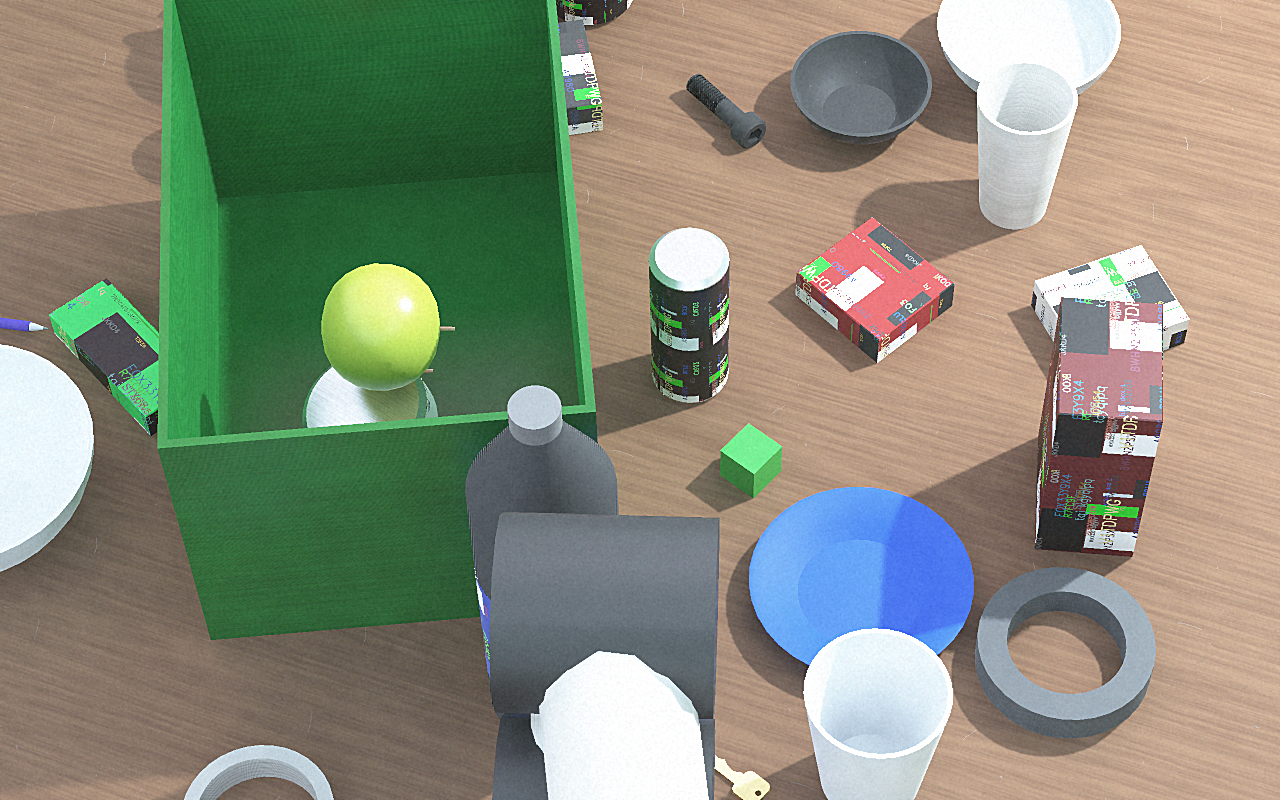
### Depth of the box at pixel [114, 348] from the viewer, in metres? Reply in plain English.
Maybe 1.96 meters.

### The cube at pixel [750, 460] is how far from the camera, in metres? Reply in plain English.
Approximately 1.89 meters.

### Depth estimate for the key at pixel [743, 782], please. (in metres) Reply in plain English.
1.77 meters, roughly.

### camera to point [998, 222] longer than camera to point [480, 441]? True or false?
true

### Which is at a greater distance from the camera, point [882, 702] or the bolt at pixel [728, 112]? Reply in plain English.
The bolt at pixel [728, 112] is the farther one.

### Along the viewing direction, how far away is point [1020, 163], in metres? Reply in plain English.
Roughly 1.96 meters from the viewpoint.

